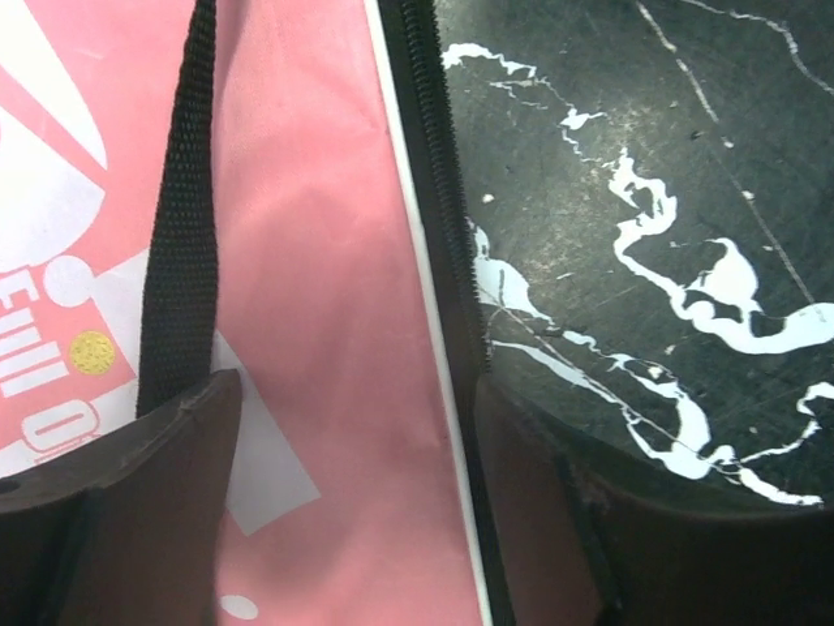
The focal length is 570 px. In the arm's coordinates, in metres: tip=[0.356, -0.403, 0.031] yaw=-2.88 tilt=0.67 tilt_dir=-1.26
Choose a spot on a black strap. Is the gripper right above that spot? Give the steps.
Black strap: pixel (180, 283)
Where the gripper would land: (355, 385)
Gap right in the picture ≈ -0.042 m
Gap up in the picture ≈ 0.027 m
Picture right, in the arm's axes = (cos(yaw), sin(yaw)) = (cos(-2.88), sin(-2.88)) = (-0.966, -0.259)
Picture up, in the arm's axes = (-sin(yaw), cos(yaw)) = (0.259, -0.966)
Move = gap right × picture right + gap up × picture up = -0.042 × (-0.966, -0.259) + 0.027 × (0.259, -0.966) = (0.048, -0.015) m
Goal = tip + move = (0.356, -0.403) + (0.048, -0.015) = (0.404, -0.418) m
Distance to move = √(0.048² + (-0.015)²) = 0.050 m
Lined up (within 0.02 m)? 0.050 ≥ 0.02, so no
